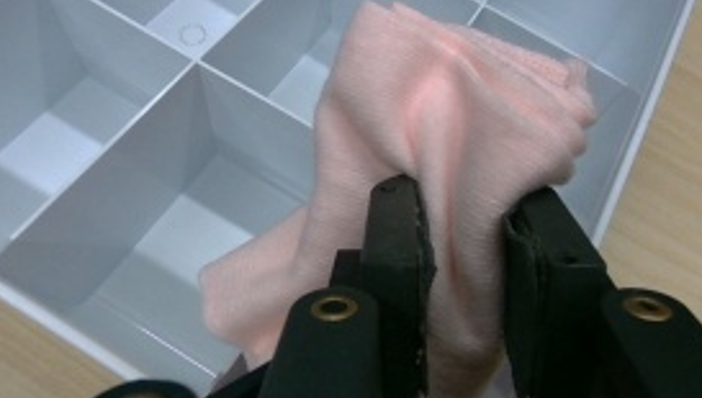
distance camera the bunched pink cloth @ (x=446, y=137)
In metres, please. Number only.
0.090
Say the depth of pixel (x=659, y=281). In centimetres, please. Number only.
21.8
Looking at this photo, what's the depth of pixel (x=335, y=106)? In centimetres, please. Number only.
9.7
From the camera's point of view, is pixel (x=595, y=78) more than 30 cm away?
No
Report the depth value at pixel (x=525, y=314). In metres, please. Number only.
0.077
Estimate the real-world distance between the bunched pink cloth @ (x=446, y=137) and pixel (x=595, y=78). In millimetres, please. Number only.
128
